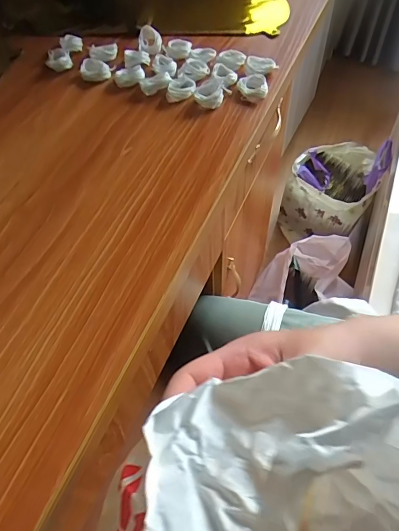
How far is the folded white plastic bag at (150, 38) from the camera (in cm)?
44.8
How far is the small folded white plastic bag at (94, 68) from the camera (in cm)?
42.5
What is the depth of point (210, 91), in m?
0.386
